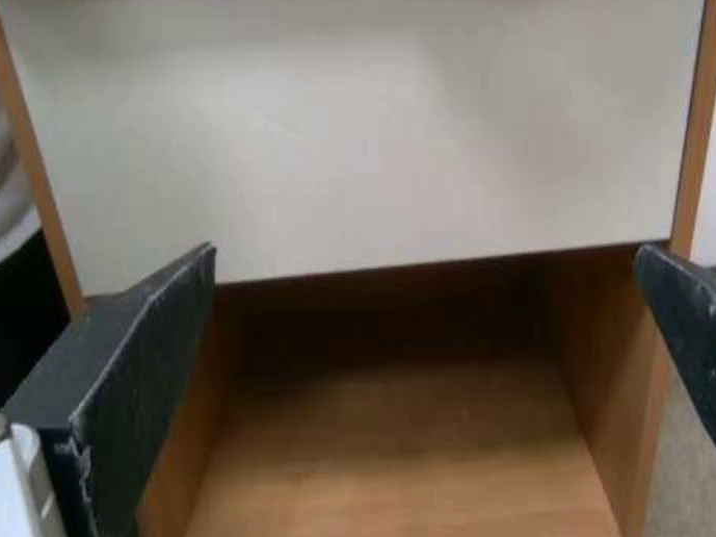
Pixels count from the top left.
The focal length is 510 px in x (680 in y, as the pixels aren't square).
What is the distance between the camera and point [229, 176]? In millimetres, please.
~278 mm

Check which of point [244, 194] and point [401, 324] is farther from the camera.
Point [401, 324]

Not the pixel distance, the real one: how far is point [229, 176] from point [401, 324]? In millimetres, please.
~381 mm

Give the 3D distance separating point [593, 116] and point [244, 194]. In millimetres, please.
~189 mm

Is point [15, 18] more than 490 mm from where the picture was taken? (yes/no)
No

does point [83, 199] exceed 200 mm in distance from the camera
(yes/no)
Yes

